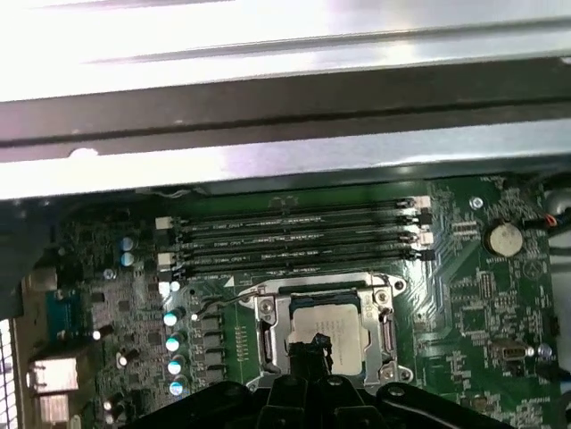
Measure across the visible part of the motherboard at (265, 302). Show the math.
Actual span ≈ 31.1 cm
Edges: (46, 302), (552, 303)
Apparent span = sqrt((552 - 46)^2 + (303 - 302)^2) = 506 px
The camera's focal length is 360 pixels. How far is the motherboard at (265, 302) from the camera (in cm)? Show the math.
Distance = focal length * actual span / apparent span = 360 * 31.1 / 506 = 22.1 cm
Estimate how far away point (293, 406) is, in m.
0.098
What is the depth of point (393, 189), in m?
0.217
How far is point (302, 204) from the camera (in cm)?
21.8
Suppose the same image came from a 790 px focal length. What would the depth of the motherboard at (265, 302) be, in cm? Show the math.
Distance = focal length * actual span / apparent span = 790 * 31.1 / 506 = 48.6 cm
